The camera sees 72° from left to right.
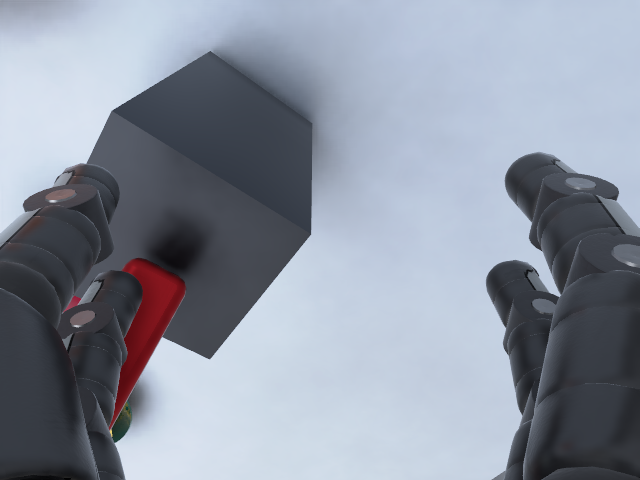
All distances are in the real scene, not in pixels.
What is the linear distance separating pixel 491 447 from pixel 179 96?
54.7cm

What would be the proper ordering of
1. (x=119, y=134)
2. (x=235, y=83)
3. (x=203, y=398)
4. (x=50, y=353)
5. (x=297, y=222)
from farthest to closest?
(x=203, y=398), (x=235, y=83), (x=297, y=222), (x=119, y=134), (x=50, y=353)

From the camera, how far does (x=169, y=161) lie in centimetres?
17.2

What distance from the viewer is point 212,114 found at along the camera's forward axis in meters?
0.223

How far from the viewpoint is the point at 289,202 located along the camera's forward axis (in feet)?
0.655

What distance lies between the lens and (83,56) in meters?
0.317

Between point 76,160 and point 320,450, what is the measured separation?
16.79 inches

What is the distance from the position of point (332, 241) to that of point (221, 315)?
0.650 feet

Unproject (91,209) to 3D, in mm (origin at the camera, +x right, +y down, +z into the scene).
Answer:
(-54, -7, 103)

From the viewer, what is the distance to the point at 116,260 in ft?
0.637

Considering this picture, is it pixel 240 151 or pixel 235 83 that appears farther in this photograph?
pixel 235 83

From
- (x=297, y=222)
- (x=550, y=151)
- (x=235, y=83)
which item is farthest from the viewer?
(x=550, y=151)

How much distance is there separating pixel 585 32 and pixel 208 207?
302mm

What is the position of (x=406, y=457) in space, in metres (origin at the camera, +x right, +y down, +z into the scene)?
(0.109, 0.275, 0.555)

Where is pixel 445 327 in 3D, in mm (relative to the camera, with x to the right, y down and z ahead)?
(128, 89, 449)

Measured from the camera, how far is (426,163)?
14.20 inches

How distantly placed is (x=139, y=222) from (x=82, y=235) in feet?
0.301

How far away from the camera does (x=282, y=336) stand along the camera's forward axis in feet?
1.483

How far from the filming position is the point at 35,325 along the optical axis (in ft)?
0.216

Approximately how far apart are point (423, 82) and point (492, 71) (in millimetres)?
51

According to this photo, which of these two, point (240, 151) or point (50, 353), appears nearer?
point (50, 353)

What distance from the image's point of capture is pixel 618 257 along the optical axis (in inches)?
2.93

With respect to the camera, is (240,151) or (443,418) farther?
(443,418)
